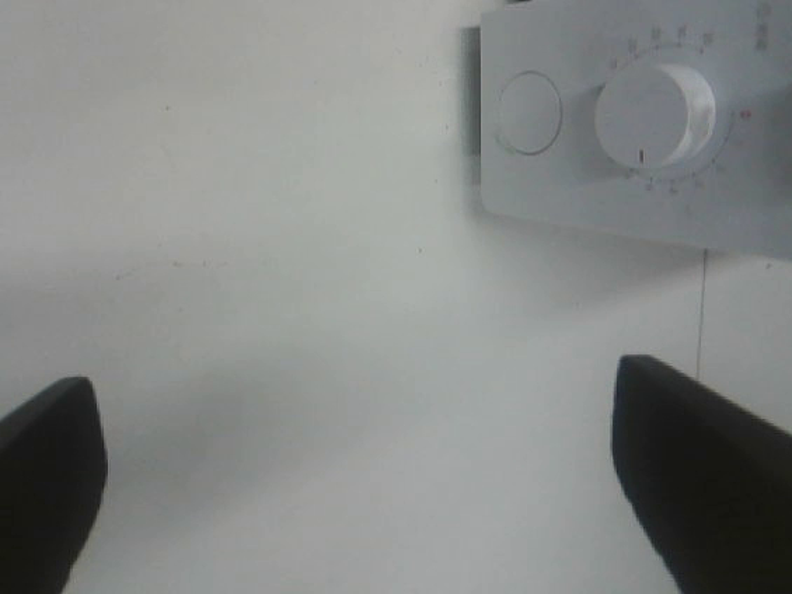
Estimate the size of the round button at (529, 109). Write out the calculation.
Physical size ≈ 3.5 cm
Opposite edges: (529, 72), (529, 153)
Size in the image = 153 − 72 = 81 px
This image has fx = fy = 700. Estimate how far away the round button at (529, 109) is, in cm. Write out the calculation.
Depth = focal length × physical size ÷ size in the image = 700 × 3.5 ÷ 81 = 30.2 cm
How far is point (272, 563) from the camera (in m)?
0.32
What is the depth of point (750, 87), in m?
0.23
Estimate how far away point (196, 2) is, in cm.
25.2
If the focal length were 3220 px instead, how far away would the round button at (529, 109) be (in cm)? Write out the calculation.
Depth = focal length × physical size ÷ size in the image = 3220 × 3.5 ÷ 81 = 139.1 cm
